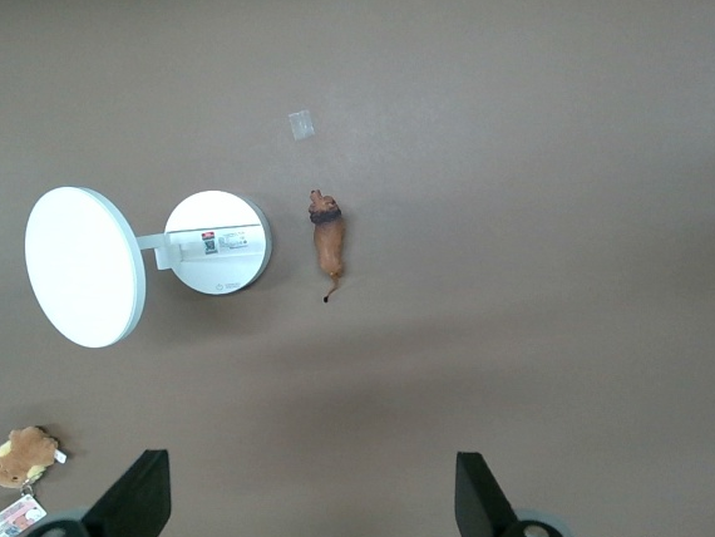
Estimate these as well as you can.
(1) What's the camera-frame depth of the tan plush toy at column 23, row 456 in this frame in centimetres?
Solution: From the viewpoint of this photo, the tan plush toy at column 23, row 456 is 58.8 cm away.
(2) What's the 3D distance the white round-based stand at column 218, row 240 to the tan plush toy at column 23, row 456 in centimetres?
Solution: In the real scene, the white round-based stand at column 218, row 240 and the tan plush toy at column 23, row 456 are separated by 37.5 cm, point to point.
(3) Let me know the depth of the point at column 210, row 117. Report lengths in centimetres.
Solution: From the viewpoint of this photo, the point at column 210, row 117 is 56.1 cm away.
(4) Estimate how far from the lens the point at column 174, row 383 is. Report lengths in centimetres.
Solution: Seen from the camera, the point at column 174, row 383 lies at a depth of 59.8 cm.
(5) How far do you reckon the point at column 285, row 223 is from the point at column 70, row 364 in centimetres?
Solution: The 3D distance between the point at column 285, row 223 and the point at column 70, row 364 comes to 32.9 cm.
